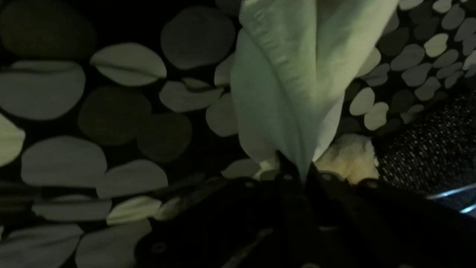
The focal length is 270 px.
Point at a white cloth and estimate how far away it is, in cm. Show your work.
Position in the image: (308, 38)
Edge pixels: (237, 37), (344, 89)
Size in pixels = sqrt((344 - 237)^2 + (89 - 37)^2) = 119 px
Real size: about 6.5 cm
Distance = focal length * real size / size in pixels = 270 * 6.5 / 119 = 14.7 cm
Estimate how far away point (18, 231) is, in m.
0.382
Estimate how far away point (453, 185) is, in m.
0.544
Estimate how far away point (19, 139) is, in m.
0.310
